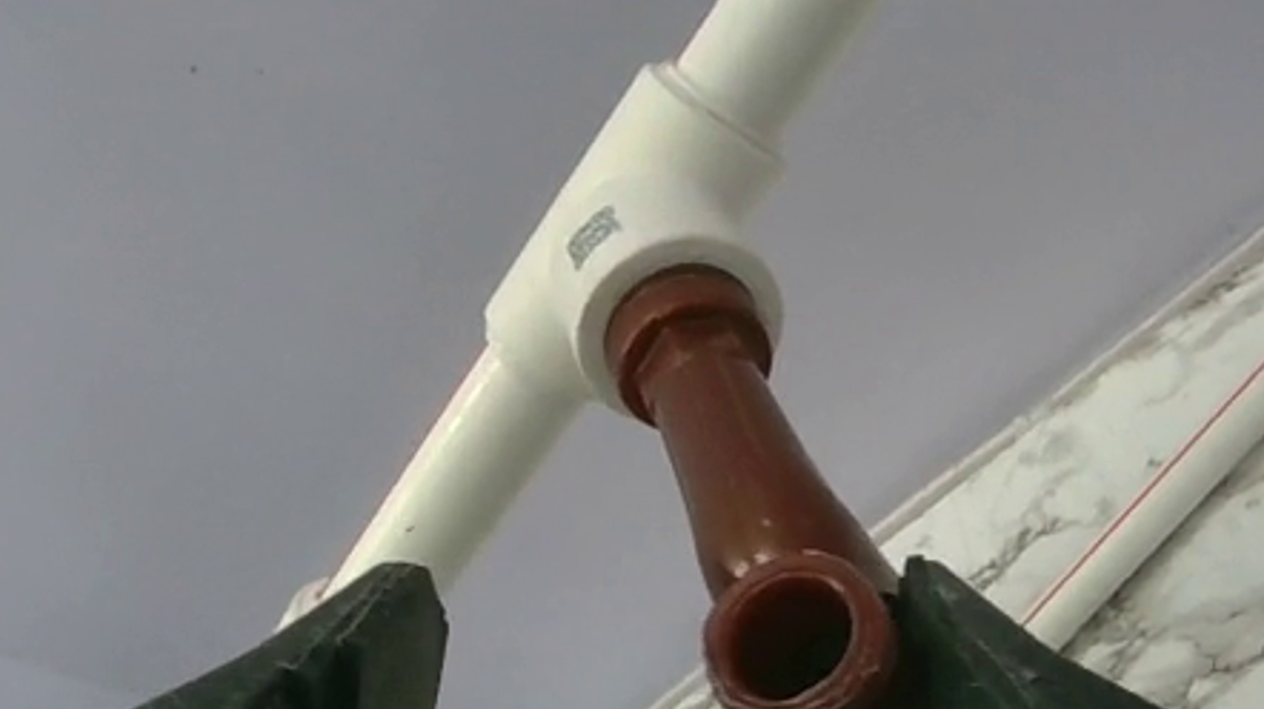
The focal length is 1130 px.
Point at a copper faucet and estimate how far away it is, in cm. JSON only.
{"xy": [799, 638], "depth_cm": 13.1}
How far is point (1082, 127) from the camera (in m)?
0.565
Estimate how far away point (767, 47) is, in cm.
18.9
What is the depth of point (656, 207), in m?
0.187
